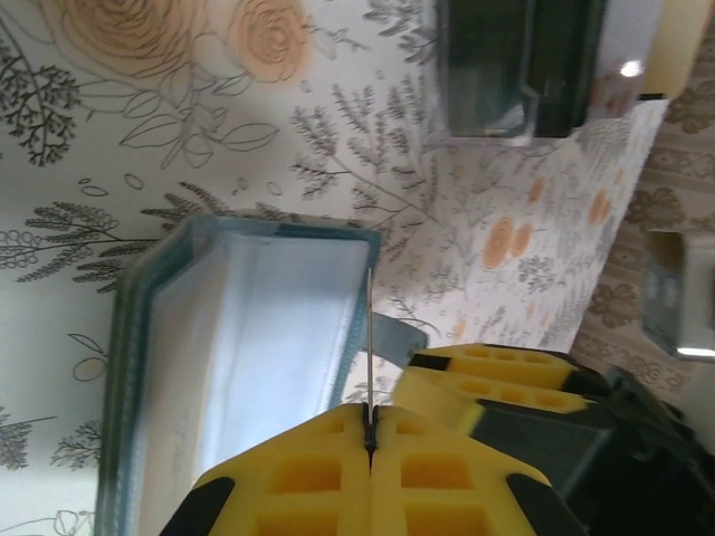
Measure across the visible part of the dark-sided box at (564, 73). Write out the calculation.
True size: about 10.1 cm
Opposite edges: (421, 73), (644, 73)
Size in pixels = 644 - 421 = 223 px
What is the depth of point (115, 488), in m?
0.15
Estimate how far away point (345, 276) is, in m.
0.19
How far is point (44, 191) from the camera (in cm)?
10.6
